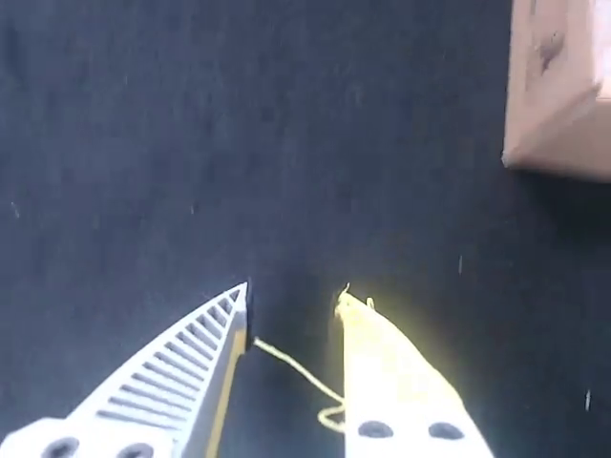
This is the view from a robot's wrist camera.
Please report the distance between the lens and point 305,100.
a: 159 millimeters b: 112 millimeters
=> a: 159 millimeters
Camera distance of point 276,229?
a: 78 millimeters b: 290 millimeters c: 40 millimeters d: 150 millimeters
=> d: 150 millimeters
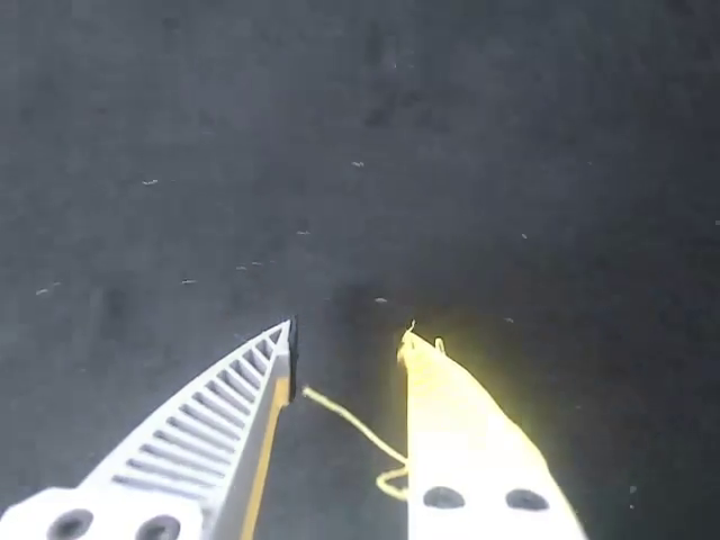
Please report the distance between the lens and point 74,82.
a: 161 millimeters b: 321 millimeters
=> a: 161 millimeters
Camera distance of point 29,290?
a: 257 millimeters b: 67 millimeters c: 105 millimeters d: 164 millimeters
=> d: 164 millimeters
